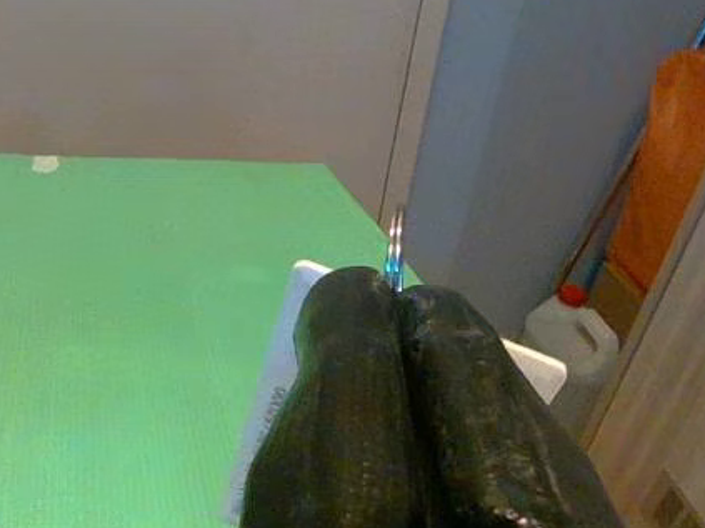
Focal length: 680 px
Query: Roughly how far is the surface at column 617, row 273 from the surface at column 442, row 94 in the actual scene? Round it.
Result: 37 centimeters
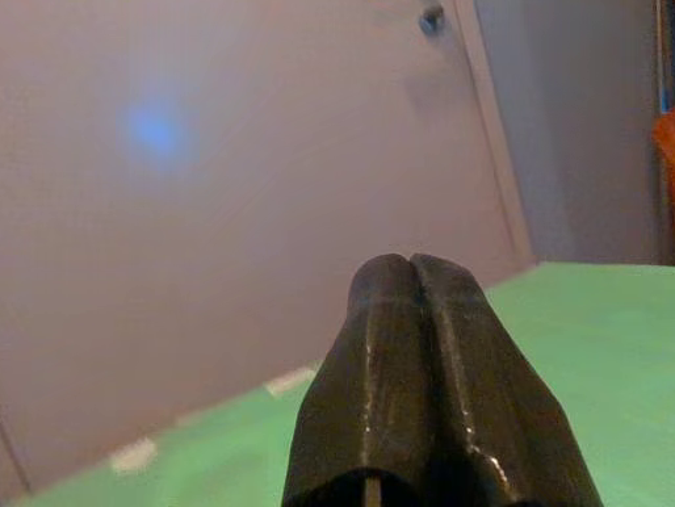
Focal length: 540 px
Query: Roughly how far is the surface at column 434, row 1 from the pale door located at column 212, row 114 in the actual scene? Round it.
Result: 43 centimeters
